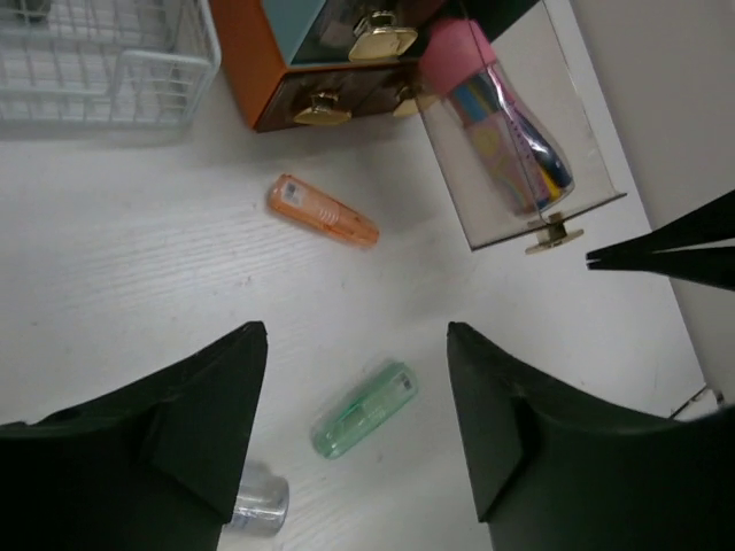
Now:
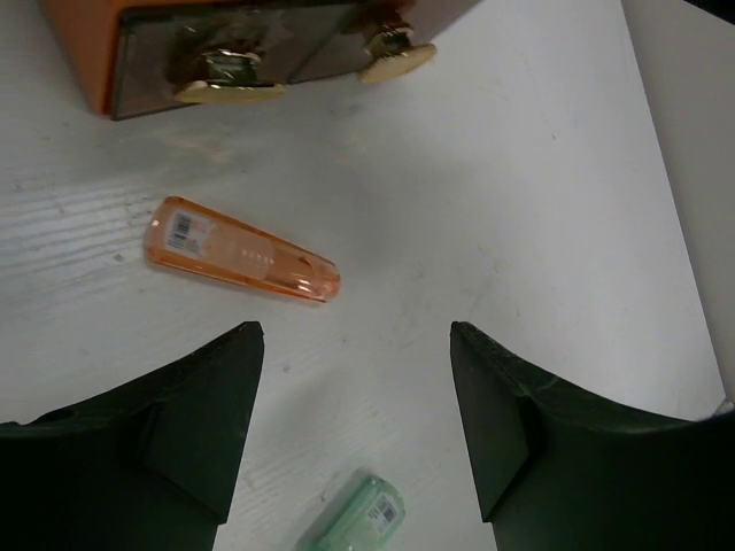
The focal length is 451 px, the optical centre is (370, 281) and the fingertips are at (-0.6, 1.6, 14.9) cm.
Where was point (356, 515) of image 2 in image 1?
[384, 385]
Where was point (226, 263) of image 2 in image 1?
[313, 213]
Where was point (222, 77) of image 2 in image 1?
[318, 107]
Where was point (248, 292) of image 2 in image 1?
[324, 235]
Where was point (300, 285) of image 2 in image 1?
[354, 235]
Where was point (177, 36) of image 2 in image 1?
[300, 86]
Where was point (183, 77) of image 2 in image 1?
[299, 107]
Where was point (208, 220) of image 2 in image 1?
[304, 188]
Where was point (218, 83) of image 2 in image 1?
[317, 110]
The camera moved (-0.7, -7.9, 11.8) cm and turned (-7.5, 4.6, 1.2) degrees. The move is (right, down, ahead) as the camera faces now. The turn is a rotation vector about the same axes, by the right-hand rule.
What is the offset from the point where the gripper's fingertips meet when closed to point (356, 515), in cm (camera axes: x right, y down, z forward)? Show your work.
Same point in image 1: (384, 385)
Lens distortion: small
With the camera's turn undone = (384, 385) rotated by (7.5, -4.6, -1.2) degrees = (349, 324)
Shift in y = 324 - 515 = -191 px
Pixels from centre = 324 - 281 = 43 px
Depth = (focal length * move down - pixels from centre * move ahead) / shift = (451 * (-7.9) - 43 * 11.8) / (-191) = (-3562.9 - 507.4) / (-191) = -4070.3 / (-191) = 21.3 cm
Right of the camera: about -0.7 cm
Down from the camera: about 11.2 cm
Offset = (right, down, depth) - fingertips = (-0.7, 11.2, 21.3) - (-0.6, 1.6, 14.9) = (-0.1, 9.6, 6.4) cm
Between the fingers? no
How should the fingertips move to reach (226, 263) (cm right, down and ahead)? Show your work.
Same point in image 1: (313, 213)
Lens distortion: small
With the camera's turn undone = (313, 213) rotated by (7.5, -4.6, -1.2) degrees = (271, 151)
Shift in y = 151 - 263 = -112 px
Pixels from centre = 151 - 281 = -130 px
Depth = (focal length * move down - pixels from centre * move ahead) / shift = (451 * (-7.9) - (-130) * 11.8) / (-112) = (-3562.9 - (-1534)) / (-112) = -2028.9 / (-112) = 18.1 cm
Right of the camera = (x - centre x) * depth / focal length = (226 - 370) * 18.1 / 451 = -5.8 cm
Down from the camera = (y - centre y) * depth / focal length = (263 - 281) * 18.1 / 451 = -0.7 cm
Offset = (right, down, depth) - fingertips = (-5.8, -0.7, 18.1) - (-0.6, 1.6, 14.9) = (-5.2, -2.3, 3.2) cm
Between the fingers? no
